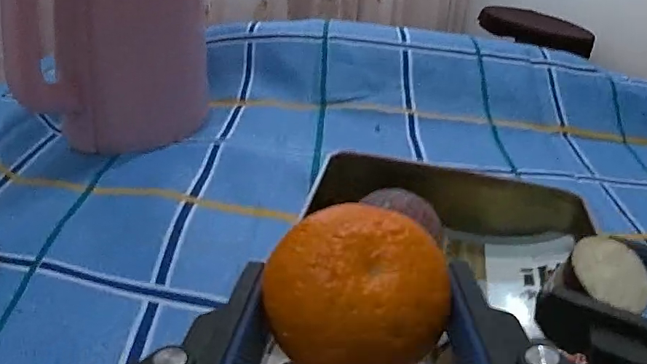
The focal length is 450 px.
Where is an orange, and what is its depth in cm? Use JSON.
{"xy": [354, 282], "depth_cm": 9.3}
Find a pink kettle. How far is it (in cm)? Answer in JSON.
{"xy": [128, 88], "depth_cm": 29.5}
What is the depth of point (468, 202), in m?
0.25
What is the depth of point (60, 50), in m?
0.27
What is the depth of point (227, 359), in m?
0.08
